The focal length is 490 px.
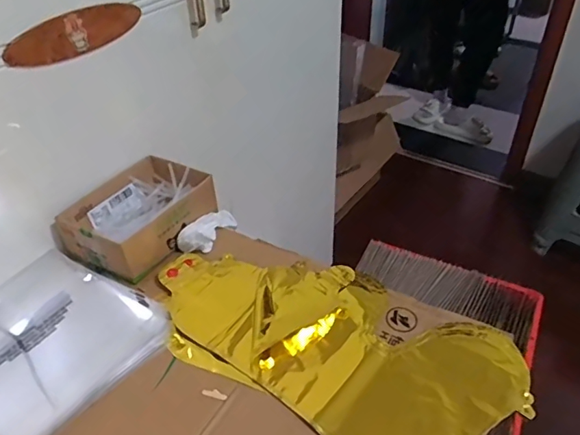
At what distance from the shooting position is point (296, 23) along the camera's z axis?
1.196 metres

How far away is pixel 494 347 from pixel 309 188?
1007mm

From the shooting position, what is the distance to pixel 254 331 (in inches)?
22.69

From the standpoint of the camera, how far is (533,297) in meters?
0.978

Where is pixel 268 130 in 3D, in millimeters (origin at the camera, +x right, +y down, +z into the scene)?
(-63, -253, 1435)

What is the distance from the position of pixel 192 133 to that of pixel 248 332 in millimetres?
977

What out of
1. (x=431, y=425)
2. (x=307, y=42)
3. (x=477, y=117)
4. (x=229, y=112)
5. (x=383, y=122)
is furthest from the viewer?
(x=477, y=117)

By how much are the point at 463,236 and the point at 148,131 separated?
4.451 ft

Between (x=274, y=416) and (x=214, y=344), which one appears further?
(x=214, y=344)

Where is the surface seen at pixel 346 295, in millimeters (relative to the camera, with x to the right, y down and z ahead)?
(72, 100, 629)

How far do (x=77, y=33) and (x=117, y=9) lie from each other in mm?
62

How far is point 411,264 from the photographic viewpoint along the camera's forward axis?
3.414 ft

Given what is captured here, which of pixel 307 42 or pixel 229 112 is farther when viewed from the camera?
pixel 229 112

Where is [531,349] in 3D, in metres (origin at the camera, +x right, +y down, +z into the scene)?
(0.464, 0.254, 0.926)

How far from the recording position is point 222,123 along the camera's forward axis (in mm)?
1434

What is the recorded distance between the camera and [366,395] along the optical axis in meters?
0.519

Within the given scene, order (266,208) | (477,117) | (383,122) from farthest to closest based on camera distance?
1. (477,117)
2. (383,122)
3. (266,208)

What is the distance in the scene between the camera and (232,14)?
1.228 m

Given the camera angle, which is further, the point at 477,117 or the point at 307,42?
the point at 477,117

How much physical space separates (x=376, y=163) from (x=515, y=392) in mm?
1460

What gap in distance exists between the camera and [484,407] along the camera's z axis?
515 millimetres

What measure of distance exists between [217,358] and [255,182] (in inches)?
38.83

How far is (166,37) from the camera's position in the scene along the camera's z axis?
126.7cm
